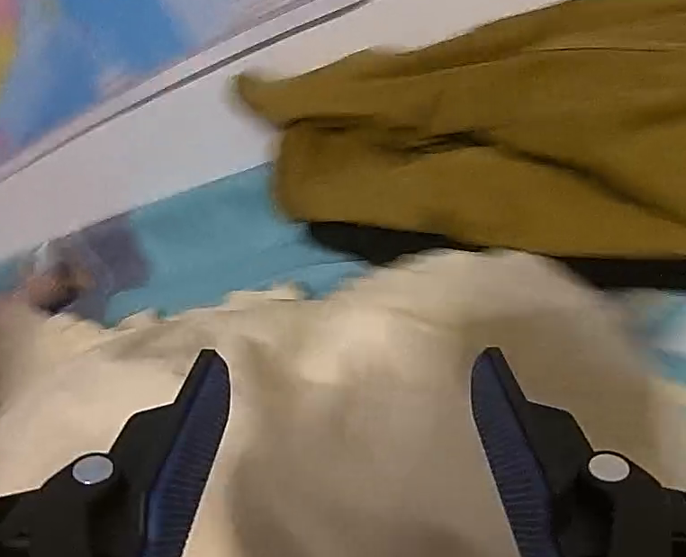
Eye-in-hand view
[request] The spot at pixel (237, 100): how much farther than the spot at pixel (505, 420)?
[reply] 11.2 inches
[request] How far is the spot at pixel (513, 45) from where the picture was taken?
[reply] 12.5 inches
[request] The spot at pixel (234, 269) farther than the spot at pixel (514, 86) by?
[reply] 6.9 inches
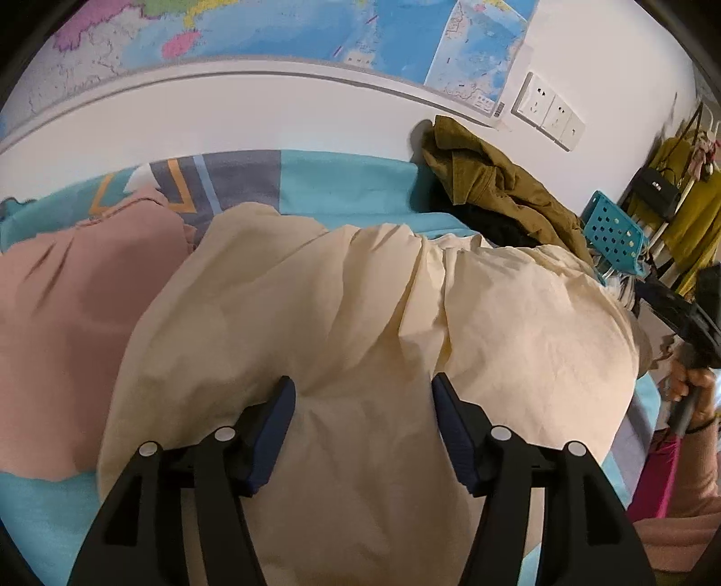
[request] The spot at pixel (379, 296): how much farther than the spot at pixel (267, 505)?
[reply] 2.7 inches
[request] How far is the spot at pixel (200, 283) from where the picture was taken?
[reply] 4.6 inches
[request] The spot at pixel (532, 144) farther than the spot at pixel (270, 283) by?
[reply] 10.0 inches
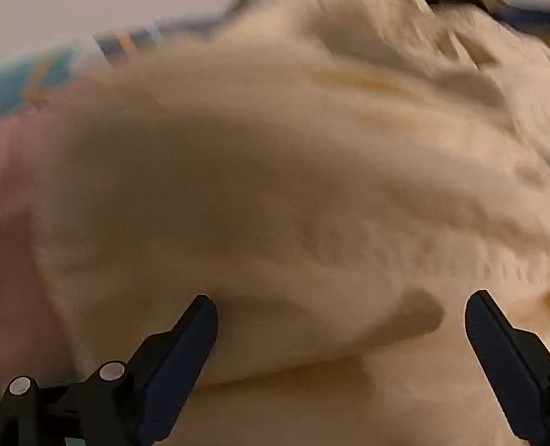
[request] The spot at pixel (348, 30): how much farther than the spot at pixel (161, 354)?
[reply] 7.8 inches
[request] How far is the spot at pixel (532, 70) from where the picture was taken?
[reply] 10.7 inches
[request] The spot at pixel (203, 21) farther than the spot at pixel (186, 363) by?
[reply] 8.4 inches
